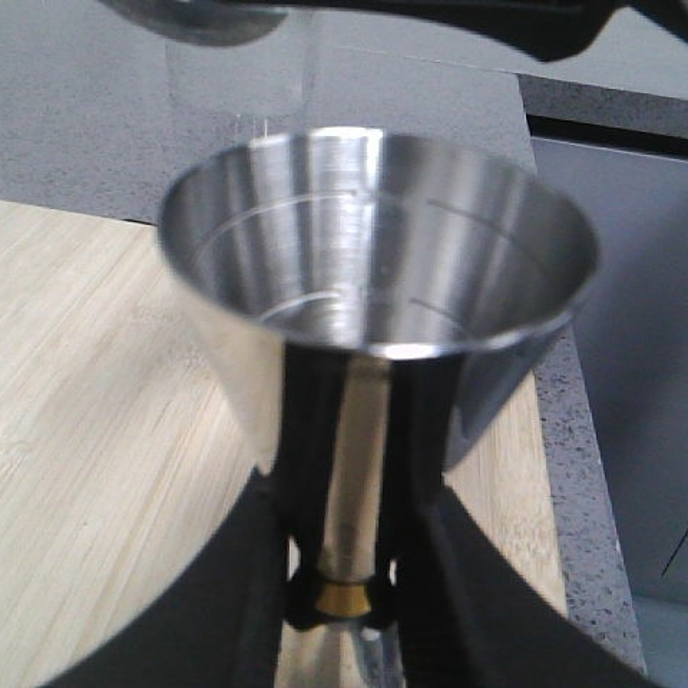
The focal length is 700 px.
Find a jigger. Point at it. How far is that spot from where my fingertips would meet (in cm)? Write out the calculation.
Where the fingertips would meet: at (346, 515), depth ≈ 11.6 cm
Jigger: at (379, 280), depth ≈ 12.1 cm
Ahead = object depth − fingertip depth = 12.1 − 11.6 = 0.5 cm
Right of the fingertips ≈ 0.6 cm
Down from the fingertips ≈ -3.9 cm
Total distance = √(ahead² + right² + down²) = √(0.5² + 0.6² + (-3.9)²) = 4.0 cm
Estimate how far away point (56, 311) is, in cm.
27.6
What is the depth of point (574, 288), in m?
0.09
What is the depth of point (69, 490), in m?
0.21
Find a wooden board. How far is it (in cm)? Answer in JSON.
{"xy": [69, 459], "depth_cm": 21.6}
